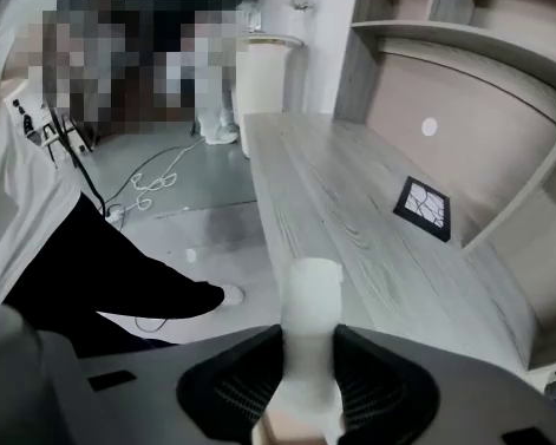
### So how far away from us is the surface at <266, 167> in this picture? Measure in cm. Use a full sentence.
In camera coordinates, the surface at <266, 167> has a depth of 37.1 cm.

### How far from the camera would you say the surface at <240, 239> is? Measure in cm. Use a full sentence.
Measured from the camera, the surface at <240, 239> is 111.5 cm away.

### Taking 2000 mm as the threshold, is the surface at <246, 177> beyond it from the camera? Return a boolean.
false

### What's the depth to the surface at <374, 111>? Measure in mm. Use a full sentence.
The surface at <374, 111> appears at a camera distance of 542 mm.

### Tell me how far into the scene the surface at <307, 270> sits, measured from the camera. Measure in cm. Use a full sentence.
The distance from the camera to the surface at <307, 270> is 10.4 cm.

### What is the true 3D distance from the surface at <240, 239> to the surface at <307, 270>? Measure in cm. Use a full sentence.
The segment joining the surface at <240, 239> and the surface at <307, 270> has a length of 104.5 cm.

